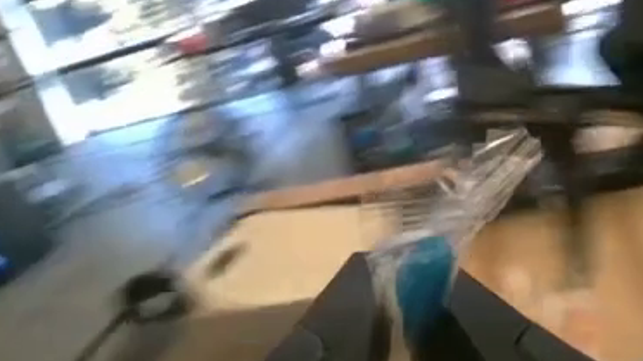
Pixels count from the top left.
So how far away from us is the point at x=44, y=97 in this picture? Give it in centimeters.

431.4cm

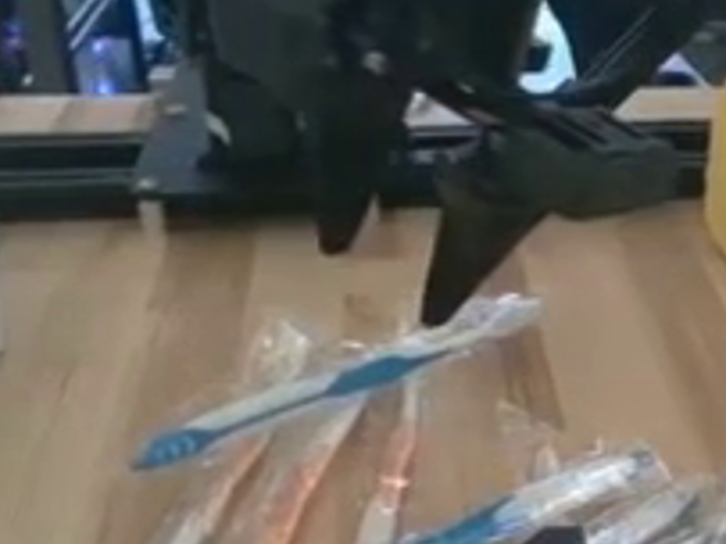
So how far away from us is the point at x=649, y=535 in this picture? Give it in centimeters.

36.9cm

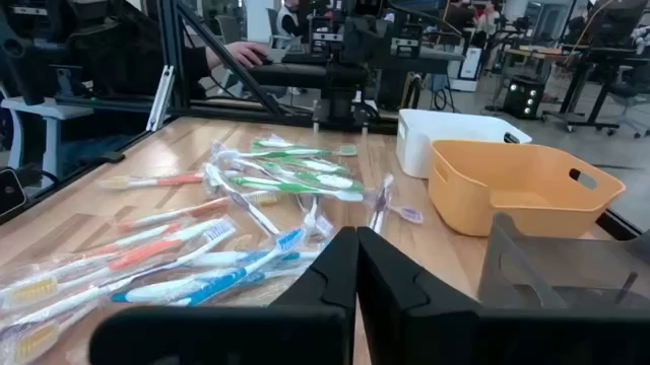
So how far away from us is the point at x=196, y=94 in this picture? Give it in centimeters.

78.2cm

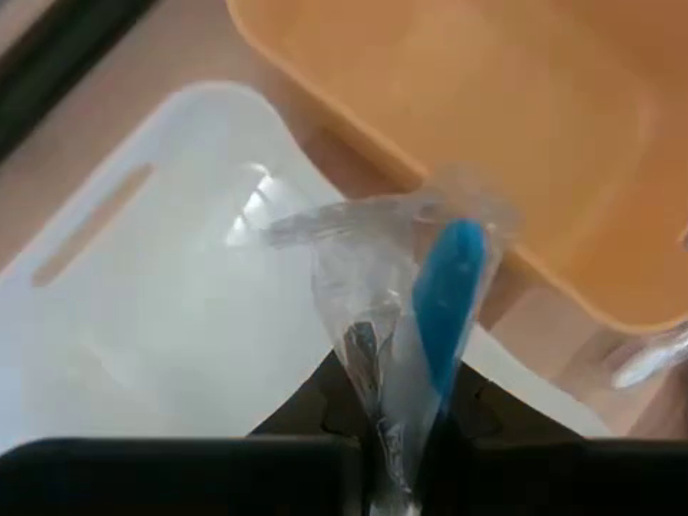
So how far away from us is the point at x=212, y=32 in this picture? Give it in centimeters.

21.6cm

